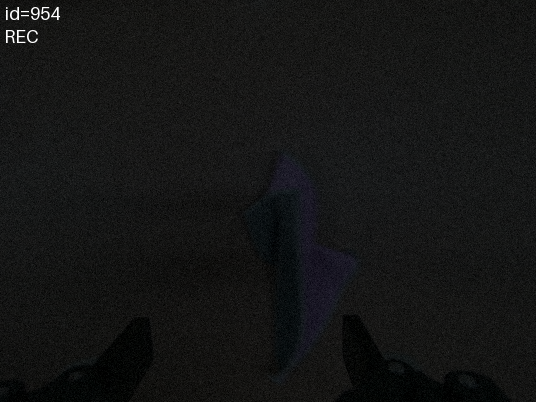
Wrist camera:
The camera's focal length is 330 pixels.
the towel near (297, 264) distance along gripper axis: 19.3 cm
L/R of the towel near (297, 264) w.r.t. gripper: right
